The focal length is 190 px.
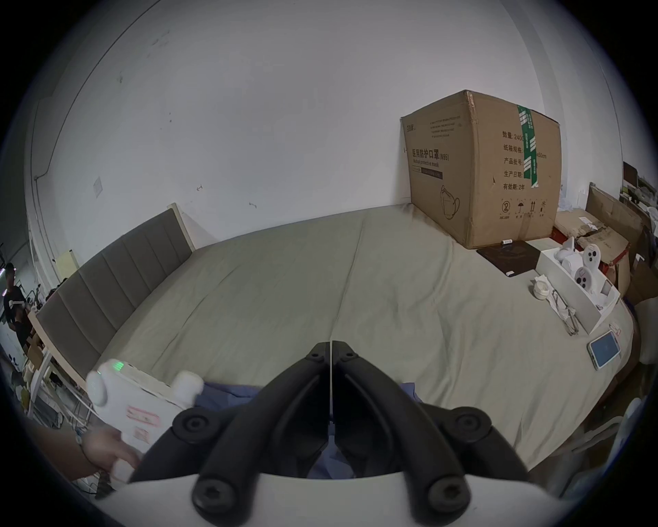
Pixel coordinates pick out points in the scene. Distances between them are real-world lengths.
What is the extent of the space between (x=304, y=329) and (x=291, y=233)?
64.1 centimetres

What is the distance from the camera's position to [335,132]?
87.5 cm

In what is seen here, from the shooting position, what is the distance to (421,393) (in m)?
0.232

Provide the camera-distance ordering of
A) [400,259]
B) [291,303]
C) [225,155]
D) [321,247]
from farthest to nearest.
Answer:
[225,155]
[321,247]
[400,259]
[291,303]

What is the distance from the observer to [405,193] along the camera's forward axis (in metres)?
1.033

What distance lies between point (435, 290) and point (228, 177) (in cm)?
118.1

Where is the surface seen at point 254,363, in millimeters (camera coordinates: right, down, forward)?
(-150, 201, 341)

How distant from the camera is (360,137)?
2.900 feet

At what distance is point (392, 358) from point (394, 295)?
16.8 cm

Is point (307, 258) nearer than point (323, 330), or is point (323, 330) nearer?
point (323, 330)

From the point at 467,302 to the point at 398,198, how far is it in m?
0.845

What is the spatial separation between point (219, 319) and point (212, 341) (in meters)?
0.083

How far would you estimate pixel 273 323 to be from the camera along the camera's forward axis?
0.433 meters

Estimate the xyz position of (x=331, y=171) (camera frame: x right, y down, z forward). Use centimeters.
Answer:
(1.2, -50.1, 98.6)

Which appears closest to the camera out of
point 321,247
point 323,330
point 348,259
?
point 323,330

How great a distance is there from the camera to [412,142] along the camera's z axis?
0.795 metres

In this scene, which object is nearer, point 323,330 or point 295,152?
point 323,330

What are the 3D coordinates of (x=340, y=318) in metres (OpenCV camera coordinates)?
(0.025, 0.118, 0.410)

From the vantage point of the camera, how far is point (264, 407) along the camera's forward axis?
0.172 ft

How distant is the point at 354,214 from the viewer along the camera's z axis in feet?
3.286

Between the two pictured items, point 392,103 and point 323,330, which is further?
point 392,103

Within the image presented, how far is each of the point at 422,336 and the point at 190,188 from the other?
4.702 feet

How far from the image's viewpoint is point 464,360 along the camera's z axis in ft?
0.830
